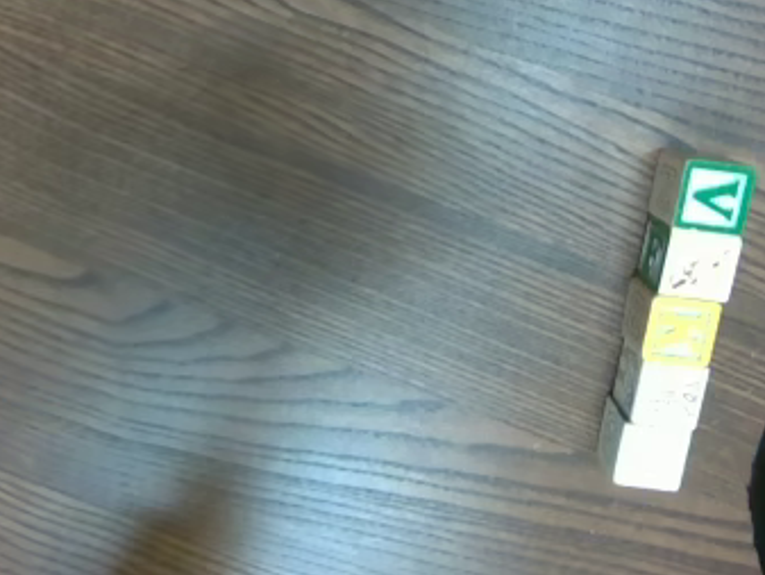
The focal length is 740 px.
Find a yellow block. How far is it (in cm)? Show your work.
Position in the image: (673, 323)
Opposite edges: (658, 363), (676, 299)
Apparent size = √((676 - 658)² + (363 - 299)²) = 66 px
True size ≈ 2.9 cm
Depth = focal length × true size / apparent size = 740 × 2.9 / 66 = 32.5 cm
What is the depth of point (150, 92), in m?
0.336
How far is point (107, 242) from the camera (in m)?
0.351
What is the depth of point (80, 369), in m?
0.364
